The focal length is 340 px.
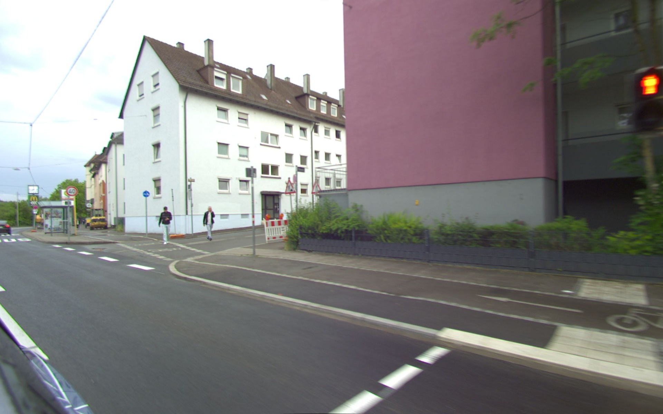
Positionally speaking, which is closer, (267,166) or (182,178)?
(182,178)

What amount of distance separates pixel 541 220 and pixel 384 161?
188 inches

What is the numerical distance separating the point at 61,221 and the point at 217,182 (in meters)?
16.2

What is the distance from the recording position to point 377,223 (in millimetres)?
10590

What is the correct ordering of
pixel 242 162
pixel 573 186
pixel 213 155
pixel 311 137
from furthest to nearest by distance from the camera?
pixel 311 137
pixel 242 162
pixel 213 155
pixel 573 186

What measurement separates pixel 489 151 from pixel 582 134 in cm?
264

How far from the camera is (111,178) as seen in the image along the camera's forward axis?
139 ft

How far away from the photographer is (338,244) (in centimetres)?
1149

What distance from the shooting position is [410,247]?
385 inches

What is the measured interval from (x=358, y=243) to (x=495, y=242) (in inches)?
154

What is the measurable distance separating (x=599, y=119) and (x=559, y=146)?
180 centimetres

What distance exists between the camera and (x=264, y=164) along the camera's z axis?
2913 cm

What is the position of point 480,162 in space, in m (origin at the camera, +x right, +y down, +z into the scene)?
(4.19, -1.14, 9.38)

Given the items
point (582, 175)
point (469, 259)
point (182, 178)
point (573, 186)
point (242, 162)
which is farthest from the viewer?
point (242, 162)

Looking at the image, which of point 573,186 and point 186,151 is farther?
point 186,151

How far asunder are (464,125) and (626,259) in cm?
477

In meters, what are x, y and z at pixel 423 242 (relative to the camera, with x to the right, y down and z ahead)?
(2.71, 1.00, 9.60)

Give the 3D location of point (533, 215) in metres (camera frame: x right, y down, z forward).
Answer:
(5.15, 0.23, 8.59)

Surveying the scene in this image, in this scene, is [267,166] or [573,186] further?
[267,166]

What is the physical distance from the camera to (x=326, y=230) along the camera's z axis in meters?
11.8

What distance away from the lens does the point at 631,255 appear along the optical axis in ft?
22.0

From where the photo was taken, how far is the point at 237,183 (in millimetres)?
26951

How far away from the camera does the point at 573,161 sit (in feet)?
31.3
